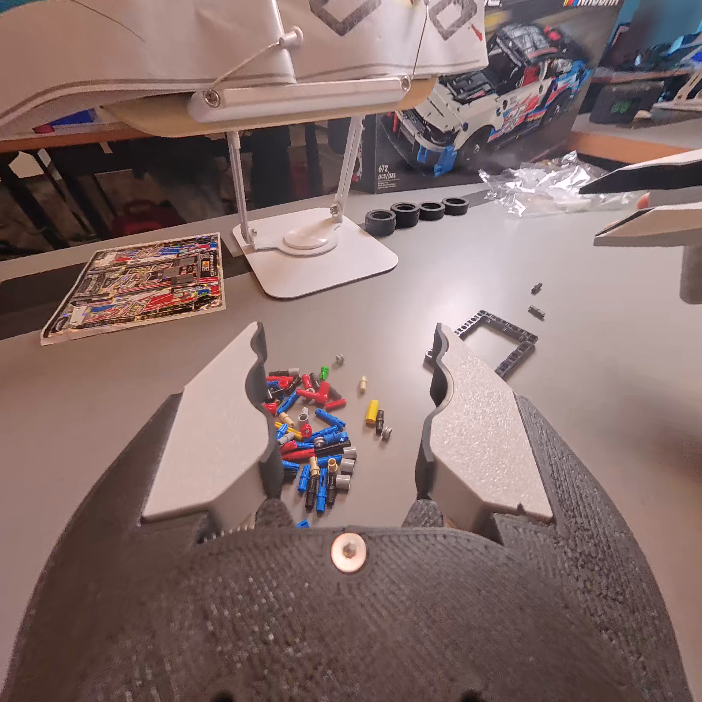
Q: What distance is the grey tabletop @ (494,265) from the camera at?
[1] 35.4 cm
[2] 69.6 cm
[3] 18.0 cm
A: [1] 35.4 cm
Q: How far off is the point at (30,211) from whoever took this picture?
[1] 134.6 cm
[2] 69.9 cm
A: [1] 134.6 cm
Q: the point at (694,188) vs the point at (573,86), which is further away
[1] the point at (694,188)
[2] the point at (573,86)
A: [2] the point at (573,86)
Q: Depth to the point at (352,247), please.
[1] 60.7 cm
[2] 95.0 cm
[3] 38.8 cm
[4] 148.7 cm
A: [3] 38.8 cm
Q: Any idea how far the grey tabletop @ (494,265) is from the point at (676,637)?
[1] 32.2 cm
[2] 59.0 cm
A: [1] 32.2 cm
Q: I'd like to know the distance between the point at (637,277) and the point at (694,188).
[1] 17.9 cm
[2] 166.4 cm
[3] 79.2 cm
[4] 37.7 cm
A: [1] 17.9 cm
